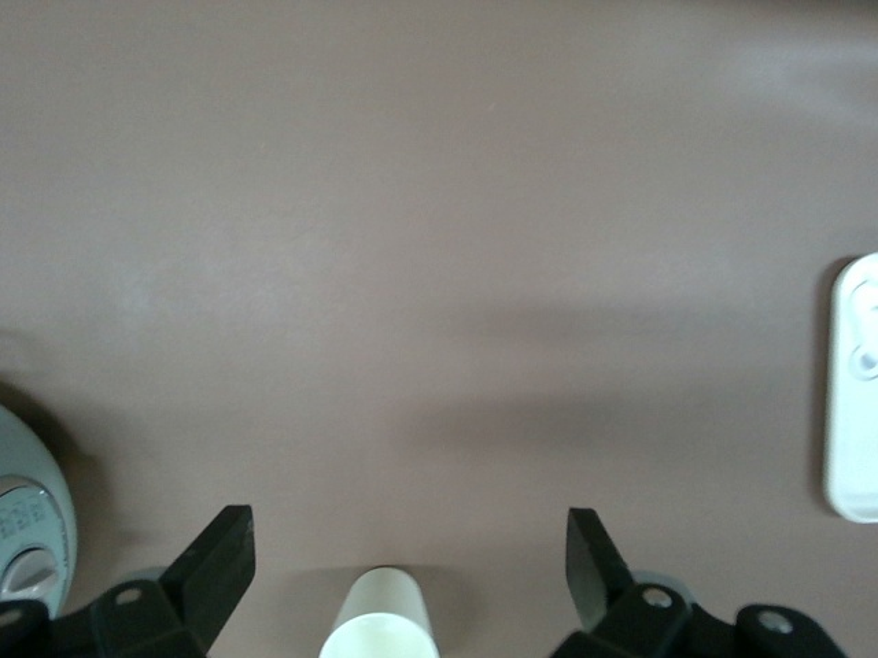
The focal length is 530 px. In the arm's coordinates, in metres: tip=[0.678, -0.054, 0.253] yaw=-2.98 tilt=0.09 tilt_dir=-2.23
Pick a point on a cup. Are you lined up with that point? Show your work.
Cup: at (382, 623)
Where the gripper would land: (409, 406)
Offset right in the image ≈ -0.021 m
Offset up in the image ≈ -0.127 m
Image right, in the arm's axes = (cos(yaw), sin(yaw)) = (cos(-2.98), sin(-2.98)) = (-0.987, -0.161)
Image up, in the arm's axes = (-sin(yaw), cos(yaw)) = (0.161, -0.987)
Move = offset right * image right + offset up * image up = -0.021 * (-0.987, -0.161) + (-0.127) * (0.161, -0.987) = (0.000, 0.129) m
Goal = tip + move = (0.678, -0.054) + (0.000, 0.129) = (0.678, 0.075) m
Distance to move = sqrt(0.000^2 + 0.129^2) = 0.129 m
Lined up (within 0.02 m)? 0.129 >= 0.02, so no
